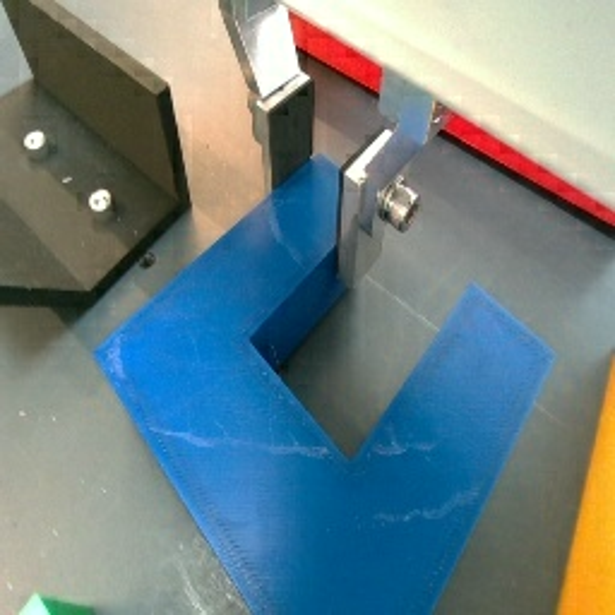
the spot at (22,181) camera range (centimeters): 17.6
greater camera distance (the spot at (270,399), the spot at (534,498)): spot at (534,498)
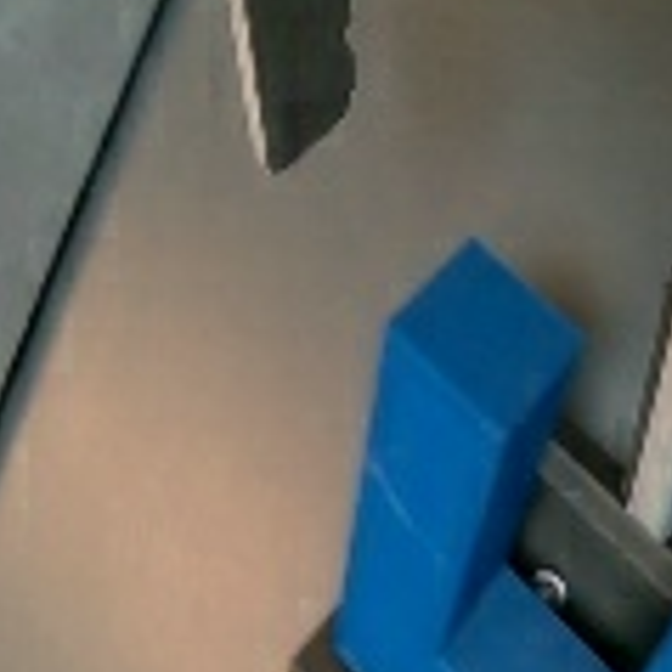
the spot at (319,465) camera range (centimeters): 28.5
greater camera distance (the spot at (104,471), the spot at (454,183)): spot at (104,471)
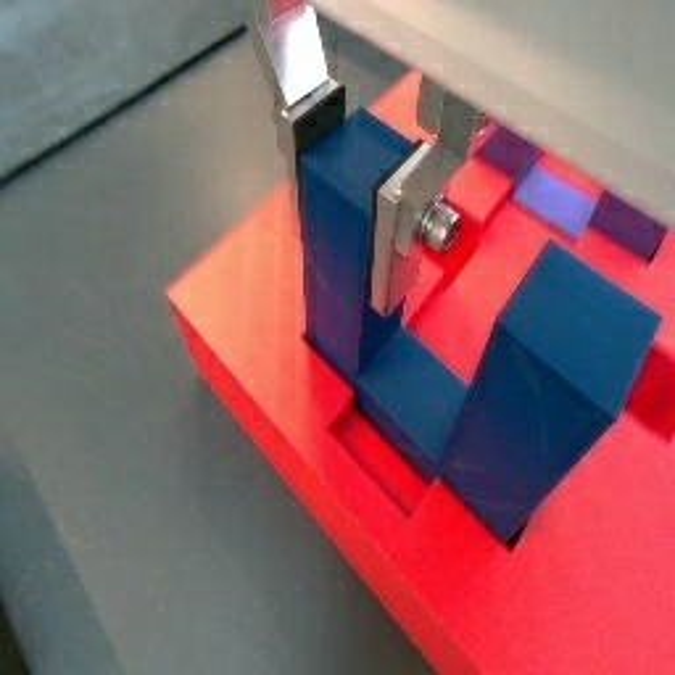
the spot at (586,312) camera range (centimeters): 10.4
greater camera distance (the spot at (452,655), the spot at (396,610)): spot at (396,610)
